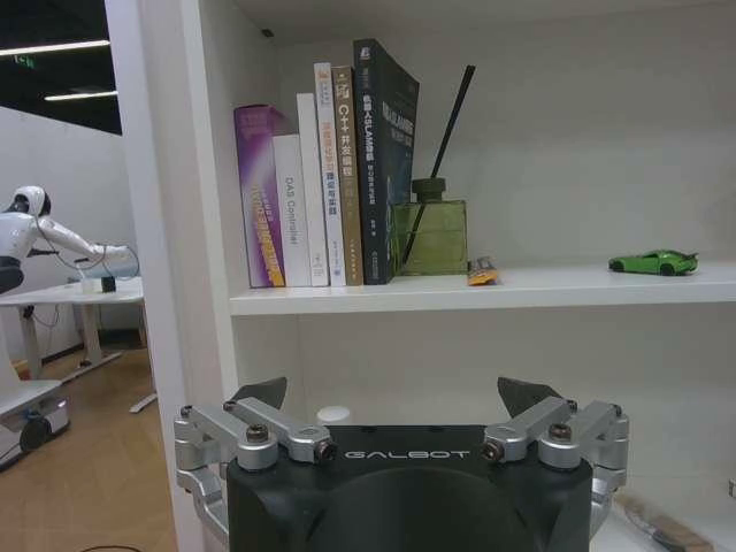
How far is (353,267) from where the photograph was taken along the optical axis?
0.504 metres

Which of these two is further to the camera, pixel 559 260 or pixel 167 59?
pixel 167 59

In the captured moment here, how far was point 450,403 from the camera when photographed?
71.2 centimetres

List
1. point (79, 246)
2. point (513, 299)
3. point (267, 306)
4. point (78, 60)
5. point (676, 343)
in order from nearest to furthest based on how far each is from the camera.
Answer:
1. point (513, 299)
2. point (267, 306)
3. point (676, 343)
4. point (79, 246)
5. point (78, 60)

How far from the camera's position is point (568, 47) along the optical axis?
60.6cm

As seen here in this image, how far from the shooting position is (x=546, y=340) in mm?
676

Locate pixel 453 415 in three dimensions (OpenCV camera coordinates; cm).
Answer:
(13.5, 21.1, 71.3)

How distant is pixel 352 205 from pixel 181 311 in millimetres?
411

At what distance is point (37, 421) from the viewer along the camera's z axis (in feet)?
7.722

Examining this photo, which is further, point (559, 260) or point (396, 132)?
point (559, 260)

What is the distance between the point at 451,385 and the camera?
0.707 metres

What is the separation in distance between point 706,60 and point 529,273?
1.255 ft

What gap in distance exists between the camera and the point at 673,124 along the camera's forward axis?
0.606 meters

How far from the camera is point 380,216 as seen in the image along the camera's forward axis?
19.48 inches

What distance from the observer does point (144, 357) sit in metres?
3.738

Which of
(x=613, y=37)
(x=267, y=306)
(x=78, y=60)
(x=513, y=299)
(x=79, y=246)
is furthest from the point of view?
(x=78, y=60)

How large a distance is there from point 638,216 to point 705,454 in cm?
37.7

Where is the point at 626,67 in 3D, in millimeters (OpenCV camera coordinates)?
(348, -290, 602)

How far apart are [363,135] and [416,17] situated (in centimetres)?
21.6

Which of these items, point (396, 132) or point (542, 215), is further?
point (542, 215)

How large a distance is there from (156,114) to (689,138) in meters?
0.774

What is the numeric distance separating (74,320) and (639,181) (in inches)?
174.59

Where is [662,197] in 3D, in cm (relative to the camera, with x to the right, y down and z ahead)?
(41.1, -11.9, 62.3)
